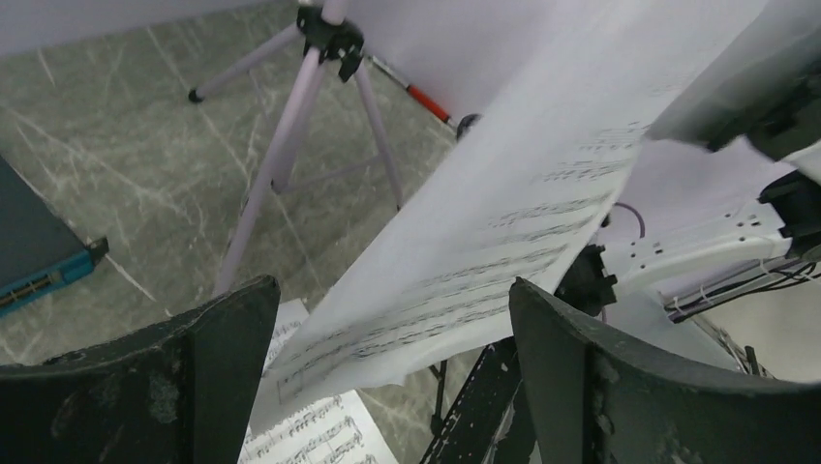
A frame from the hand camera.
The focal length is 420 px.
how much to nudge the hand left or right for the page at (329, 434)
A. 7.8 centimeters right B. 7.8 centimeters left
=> B.
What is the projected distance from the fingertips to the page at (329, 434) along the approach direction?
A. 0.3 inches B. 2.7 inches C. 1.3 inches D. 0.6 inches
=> C.
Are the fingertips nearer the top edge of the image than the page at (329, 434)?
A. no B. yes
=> B.
